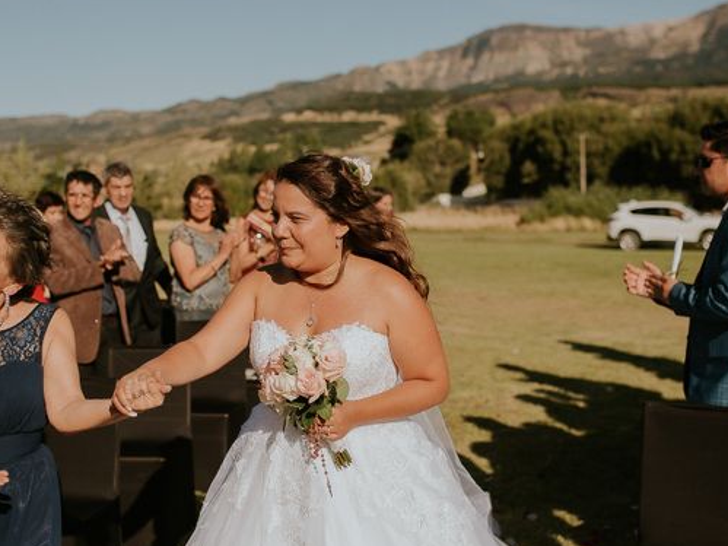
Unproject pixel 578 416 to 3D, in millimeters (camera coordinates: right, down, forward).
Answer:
(2209, 1481, 9432)

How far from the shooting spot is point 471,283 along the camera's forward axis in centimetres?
2293

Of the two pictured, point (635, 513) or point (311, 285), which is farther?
point (635, 513)

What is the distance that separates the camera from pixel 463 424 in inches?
354

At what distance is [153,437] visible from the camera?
572 centimetres

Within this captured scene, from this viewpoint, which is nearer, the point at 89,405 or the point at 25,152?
the point at 89,405

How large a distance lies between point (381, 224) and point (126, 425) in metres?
2.94

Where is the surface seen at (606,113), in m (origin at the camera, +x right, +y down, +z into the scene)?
(18.86, -12.46, 71.07)

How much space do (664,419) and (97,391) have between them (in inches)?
117

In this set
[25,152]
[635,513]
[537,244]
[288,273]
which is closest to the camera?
[288,273]

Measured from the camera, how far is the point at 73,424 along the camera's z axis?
3.21m

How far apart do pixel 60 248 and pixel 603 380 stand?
280 inches

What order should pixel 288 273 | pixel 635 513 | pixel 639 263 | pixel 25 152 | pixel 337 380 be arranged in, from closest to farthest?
pixel 337 380, pixel 288 273, pixel 635 513, pixel 639 263, pixel 25 152

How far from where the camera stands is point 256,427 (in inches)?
146

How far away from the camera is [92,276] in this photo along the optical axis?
22.7ft

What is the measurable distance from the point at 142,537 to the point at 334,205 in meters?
3.12

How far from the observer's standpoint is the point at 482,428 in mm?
8854

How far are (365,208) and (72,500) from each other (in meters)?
2.34

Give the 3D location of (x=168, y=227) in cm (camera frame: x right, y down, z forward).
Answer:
(-1140, -268, 5211)

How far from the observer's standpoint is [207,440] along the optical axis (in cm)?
657

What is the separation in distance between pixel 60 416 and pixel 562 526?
4038 millimetres

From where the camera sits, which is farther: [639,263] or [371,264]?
[639,263]

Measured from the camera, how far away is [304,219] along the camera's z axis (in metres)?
3.46
